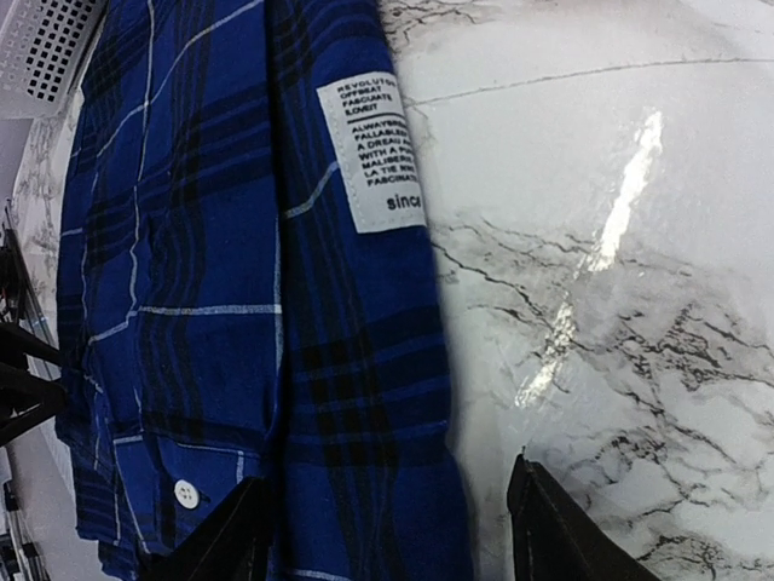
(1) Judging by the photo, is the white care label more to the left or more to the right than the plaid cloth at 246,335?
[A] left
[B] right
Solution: B
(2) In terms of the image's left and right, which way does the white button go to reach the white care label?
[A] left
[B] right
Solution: B
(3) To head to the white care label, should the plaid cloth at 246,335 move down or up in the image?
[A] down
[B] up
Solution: B
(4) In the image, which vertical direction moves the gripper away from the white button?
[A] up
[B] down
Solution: A
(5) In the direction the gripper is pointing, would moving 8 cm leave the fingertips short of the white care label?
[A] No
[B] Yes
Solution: A
